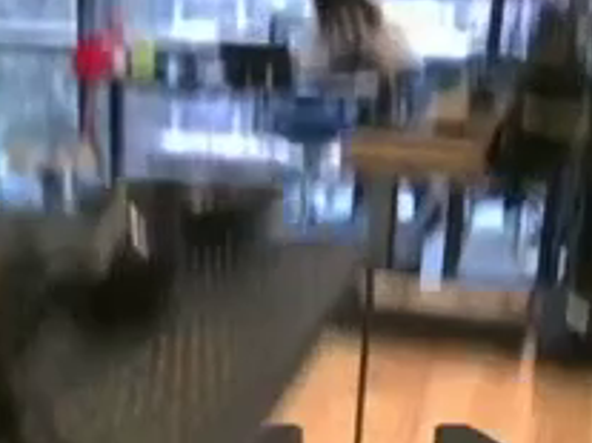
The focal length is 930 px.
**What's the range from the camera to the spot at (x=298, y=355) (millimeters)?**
302 mm

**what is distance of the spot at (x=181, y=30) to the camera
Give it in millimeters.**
4785 mm

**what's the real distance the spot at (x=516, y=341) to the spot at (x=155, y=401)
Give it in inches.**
21 in

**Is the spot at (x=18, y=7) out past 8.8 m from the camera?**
no

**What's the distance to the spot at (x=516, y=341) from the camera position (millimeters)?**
757 mm

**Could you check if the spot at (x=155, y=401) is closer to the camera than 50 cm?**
yes

